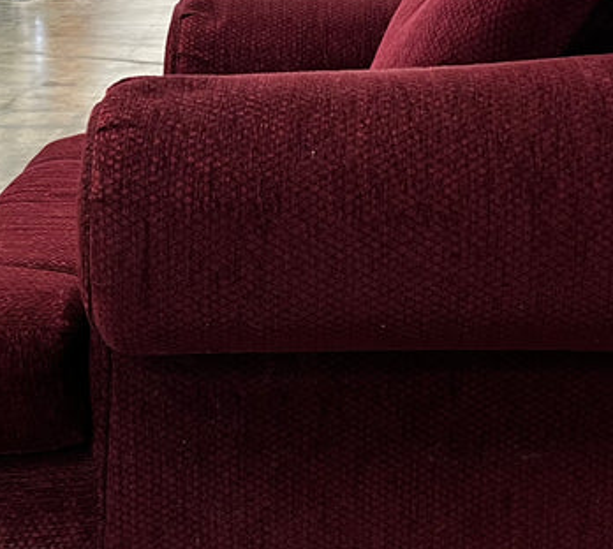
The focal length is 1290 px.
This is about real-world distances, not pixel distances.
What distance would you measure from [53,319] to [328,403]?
27cm

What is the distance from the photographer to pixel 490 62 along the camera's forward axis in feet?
4.08

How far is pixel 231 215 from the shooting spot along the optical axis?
107 cm

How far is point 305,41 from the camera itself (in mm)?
2091

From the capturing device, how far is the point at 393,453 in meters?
1.24

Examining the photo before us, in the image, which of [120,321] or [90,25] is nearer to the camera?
[120,321]

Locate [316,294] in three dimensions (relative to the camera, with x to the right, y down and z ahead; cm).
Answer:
(1, 2, 109)

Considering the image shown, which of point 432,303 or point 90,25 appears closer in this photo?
point 432,303

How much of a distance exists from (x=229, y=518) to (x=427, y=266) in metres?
0.35

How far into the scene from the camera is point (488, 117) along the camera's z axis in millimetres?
1088

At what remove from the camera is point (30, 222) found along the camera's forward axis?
1615 mm

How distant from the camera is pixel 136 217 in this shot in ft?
3.51

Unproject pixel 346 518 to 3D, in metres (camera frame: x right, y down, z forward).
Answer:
(0.04, 0.24, 1.26)

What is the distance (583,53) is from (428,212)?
312 millimetres

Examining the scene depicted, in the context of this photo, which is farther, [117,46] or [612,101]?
[117,46]

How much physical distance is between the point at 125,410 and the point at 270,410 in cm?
13

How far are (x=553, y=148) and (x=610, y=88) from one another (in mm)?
86

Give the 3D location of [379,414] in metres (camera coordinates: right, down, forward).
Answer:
(0.07, 0.13, 1.22)

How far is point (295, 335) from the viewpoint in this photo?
112 cm

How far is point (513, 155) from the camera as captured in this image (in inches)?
42.1

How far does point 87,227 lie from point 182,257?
0.08m
